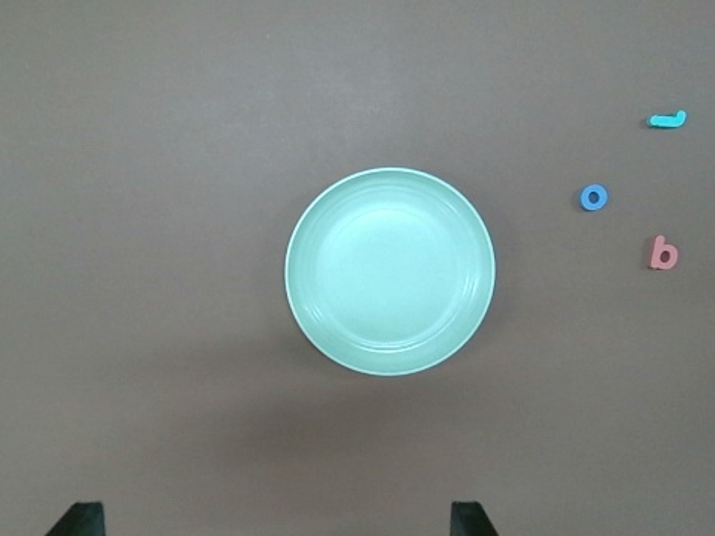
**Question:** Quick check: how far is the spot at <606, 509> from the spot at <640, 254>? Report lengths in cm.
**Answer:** approx 27.1 cm

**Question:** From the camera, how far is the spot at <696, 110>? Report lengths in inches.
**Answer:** That's 23.0 in.

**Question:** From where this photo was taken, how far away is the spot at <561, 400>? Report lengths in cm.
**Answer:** The spot at <561, 400> sits about 60.8 cm away.

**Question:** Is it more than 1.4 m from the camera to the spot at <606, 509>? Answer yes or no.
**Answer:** no

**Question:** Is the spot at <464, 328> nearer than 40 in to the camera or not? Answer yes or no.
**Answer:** yes

